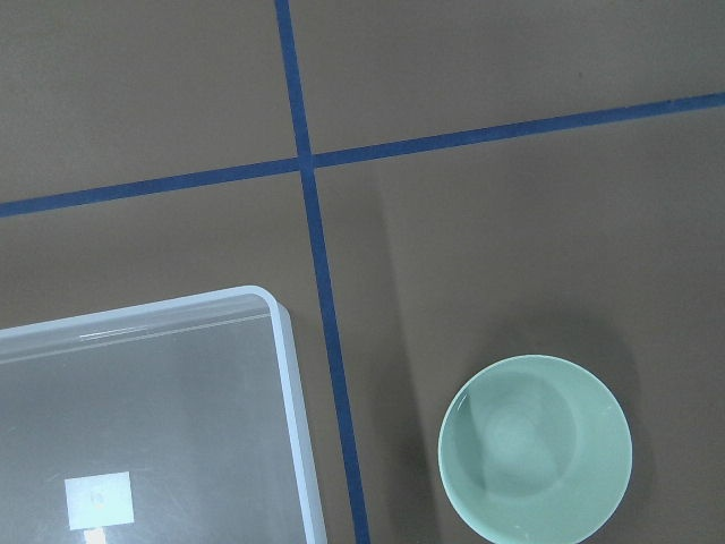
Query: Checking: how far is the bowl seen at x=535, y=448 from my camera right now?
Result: 36.6 centimetres
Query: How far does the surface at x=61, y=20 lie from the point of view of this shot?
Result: 37.9 centimetres
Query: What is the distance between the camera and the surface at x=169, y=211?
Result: 37.3 centimetres
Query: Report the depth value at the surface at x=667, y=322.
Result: 37.3 centimetres
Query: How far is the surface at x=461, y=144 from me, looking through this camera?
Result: 37.8 centimetres
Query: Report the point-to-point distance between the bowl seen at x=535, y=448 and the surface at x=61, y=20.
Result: 45.4 centimetres
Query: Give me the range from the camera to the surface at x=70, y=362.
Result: 36.5 centimetres
